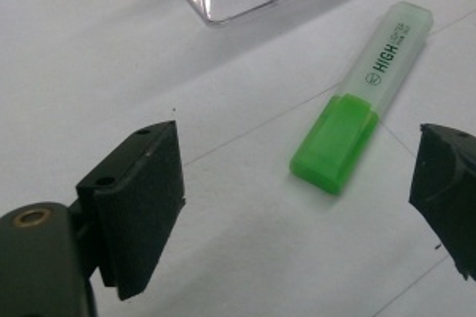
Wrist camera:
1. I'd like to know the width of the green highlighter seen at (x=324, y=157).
2.4 cm
